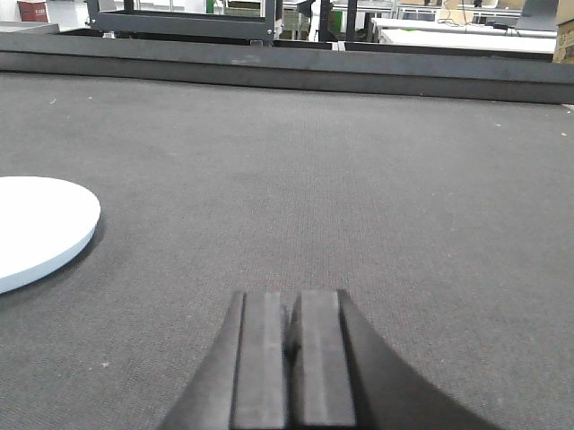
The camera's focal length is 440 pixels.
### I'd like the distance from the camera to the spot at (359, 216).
Around 463 mm.

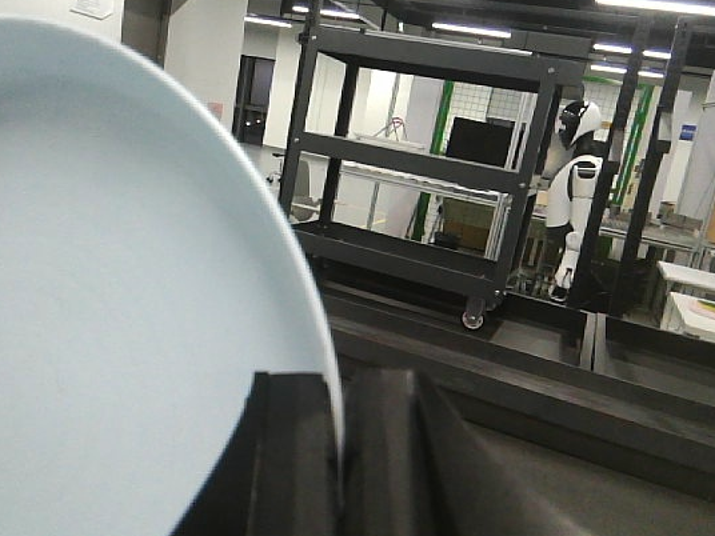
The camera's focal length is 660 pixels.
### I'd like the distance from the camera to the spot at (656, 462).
Around 962 mm.

